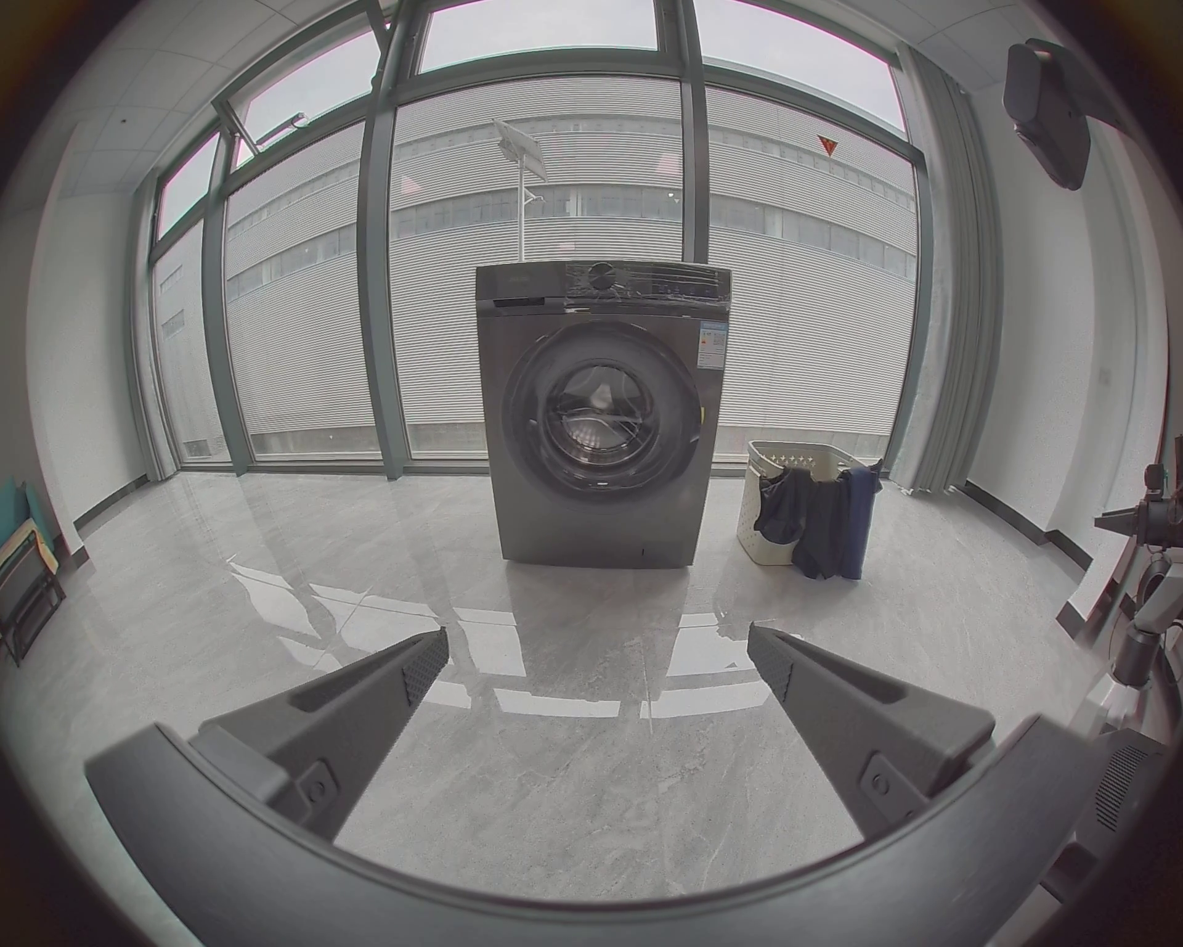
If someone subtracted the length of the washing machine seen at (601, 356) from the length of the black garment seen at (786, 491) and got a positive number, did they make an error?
yes
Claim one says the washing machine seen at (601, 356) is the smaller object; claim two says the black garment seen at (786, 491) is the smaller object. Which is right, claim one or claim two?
claim two
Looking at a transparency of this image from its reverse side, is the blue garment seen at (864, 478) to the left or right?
left
